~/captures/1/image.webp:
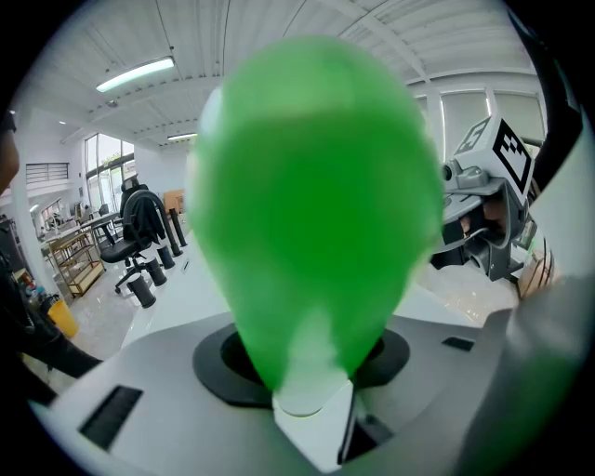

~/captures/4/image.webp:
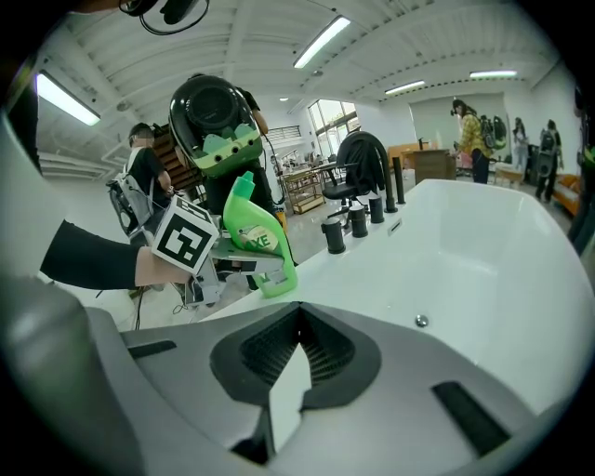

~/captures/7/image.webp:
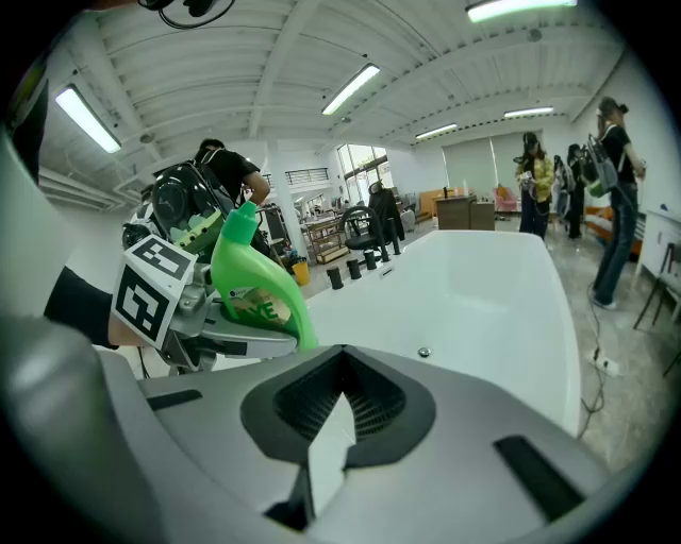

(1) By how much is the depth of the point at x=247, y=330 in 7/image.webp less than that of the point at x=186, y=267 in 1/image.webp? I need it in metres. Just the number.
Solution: 0.320
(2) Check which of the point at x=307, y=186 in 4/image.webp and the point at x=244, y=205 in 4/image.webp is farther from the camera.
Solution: point at x=307, y=186 in 4/image.webp
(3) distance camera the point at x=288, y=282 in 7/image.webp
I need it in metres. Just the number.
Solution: 0.156
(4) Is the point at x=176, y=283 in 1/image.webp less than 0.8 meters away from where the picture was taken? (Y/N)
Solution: Y
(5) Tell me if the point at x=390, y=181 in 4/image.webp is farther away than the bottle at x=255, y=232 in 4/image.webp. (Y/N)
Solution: Y
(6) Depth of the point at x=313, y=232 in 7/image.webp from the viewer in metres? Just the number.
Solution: 2.982
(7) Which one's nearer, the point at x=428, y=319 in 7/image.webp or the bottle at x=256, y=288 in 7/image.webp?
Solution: bottle at x=256, y=288 in 7/image.webp
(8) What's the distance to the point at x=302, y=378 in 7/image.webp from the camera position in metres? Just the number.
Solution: 0.066
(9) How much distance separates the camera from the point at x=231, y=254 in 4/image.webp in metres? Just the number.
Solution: 0.181
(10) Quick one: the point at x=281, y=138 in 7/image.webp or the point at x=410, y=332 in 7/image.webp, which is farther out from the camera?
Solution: point at x=281, y=138 in 7/image.webp
